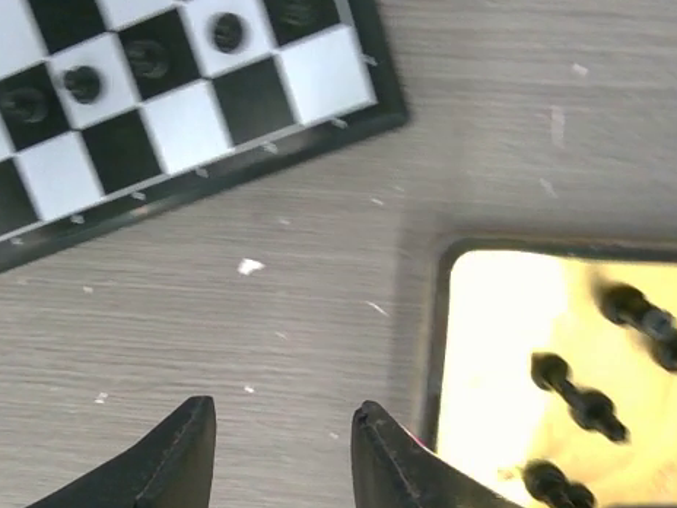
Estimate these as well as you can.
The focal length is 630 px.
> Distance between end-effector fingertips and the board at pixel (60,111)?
The board sits 7.9 inches from the gripper's fingertips.
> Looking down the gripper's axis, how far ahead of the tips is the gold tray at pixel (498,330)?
Along the gripper's pointing direction, the gold tray lies ahead of the fingertips by 4.5 inches.
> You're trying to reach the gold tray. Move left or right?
With respect to the fingers, the gold tray is located on the right.
